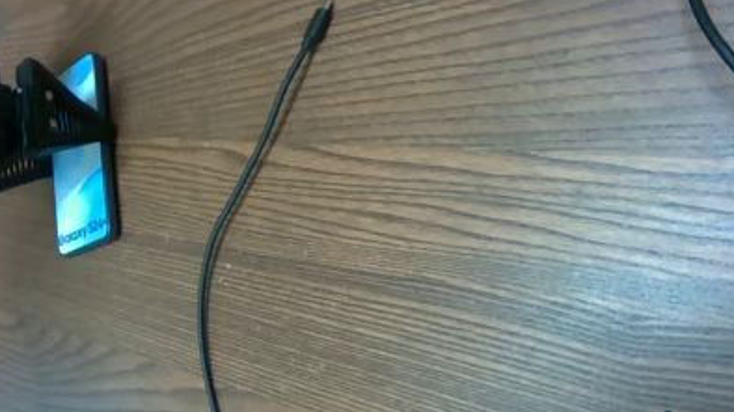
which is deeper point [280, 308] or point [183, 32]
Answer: point [183, 32]
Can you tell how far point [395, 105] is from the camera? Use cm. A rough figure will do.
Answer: 35
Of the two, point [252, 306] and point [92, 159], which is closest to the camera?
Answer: point [252, 306]
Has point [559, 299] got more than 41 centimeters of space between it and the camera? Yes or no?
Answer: No.
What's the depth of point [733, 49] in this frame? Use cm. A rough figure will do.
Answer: 27
